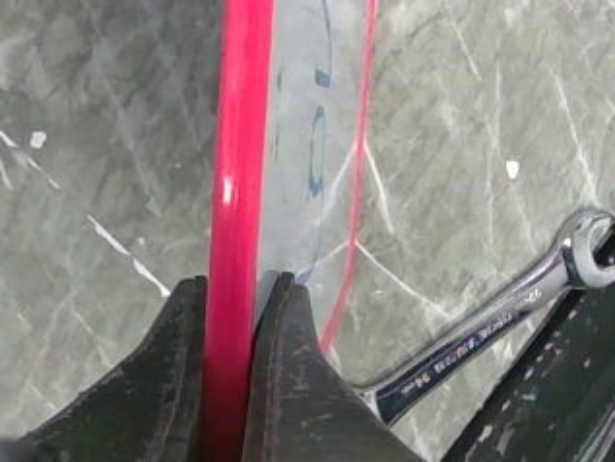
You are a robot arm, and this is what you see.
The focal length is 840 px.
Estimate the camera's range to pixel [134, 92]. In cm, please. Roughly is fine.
35 cm
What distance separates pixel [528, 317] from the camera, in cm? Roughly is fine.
45 cm
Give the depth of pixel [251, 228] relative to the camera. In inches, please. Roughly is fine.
4 in
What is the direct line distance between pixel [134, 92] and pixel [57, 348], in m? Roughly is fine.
0.11 m
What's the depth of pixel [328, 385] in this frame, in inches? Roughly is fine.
4 in
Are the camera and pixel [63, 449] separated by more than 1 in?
yes
